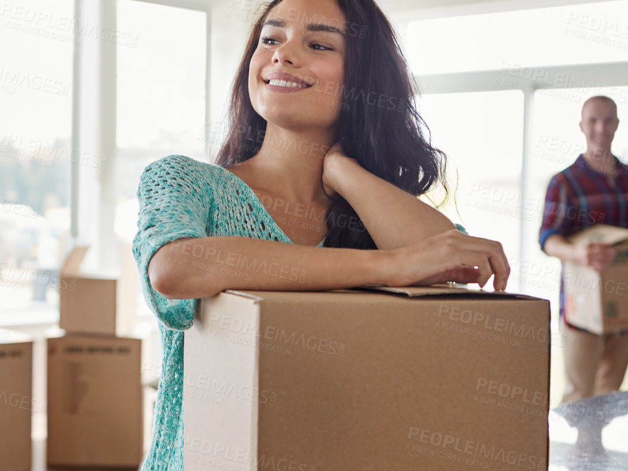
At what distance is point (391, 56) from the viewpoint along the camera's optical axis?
1.22 m

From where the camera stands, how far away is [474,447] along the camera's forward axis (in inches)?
27.7

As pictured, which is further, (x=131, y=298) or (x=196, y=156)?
(x=196, y=156)

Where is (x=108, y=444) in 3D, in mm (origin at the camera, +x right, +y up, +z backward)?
(-926, -944, -3650)

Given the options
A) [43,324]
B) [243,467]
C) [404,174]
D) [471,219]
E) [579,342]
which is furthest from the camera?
[471,219]

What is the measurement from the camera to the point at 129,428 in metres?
3.66

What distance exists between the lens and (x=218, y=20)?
5.08 metres

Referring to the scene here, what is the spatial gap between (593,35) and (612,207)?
1.61 m

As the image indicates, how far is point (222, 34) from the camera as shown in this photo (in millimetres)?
5102

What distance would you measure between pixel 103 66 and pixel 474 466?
4.12m

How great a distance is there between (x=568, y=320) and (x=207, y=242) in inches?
121

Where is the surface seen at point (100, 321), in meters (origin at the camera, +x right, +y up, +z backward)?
(-0.97, -0.39, -3.68)

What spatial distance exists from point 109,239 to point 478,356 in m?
4.05

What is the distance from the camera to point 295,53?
3.63ft

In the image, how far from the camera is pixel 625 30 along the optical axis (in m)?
4.75

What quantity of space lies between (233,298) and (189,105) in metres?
4.48

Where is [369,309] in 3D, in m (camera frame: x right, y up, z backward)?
(0.04, -0.06, -0.66)

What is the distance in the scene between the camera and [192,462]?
769 mm

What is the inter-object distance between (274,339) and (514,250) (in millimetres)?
4738

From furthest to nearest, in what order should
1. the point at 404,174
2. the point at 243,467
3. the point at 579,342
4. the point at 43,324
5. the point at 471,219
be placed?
the point at 471,219 → the point at 43,324 → the point at 579,342 → the point at 404,174 → the point at 243,467

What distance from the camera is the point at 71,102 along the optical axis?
4.49 meters

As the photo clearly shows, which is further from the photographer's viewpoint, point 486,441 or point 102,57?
point 102,57

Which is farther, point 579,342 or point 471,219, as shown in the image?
point 471,219
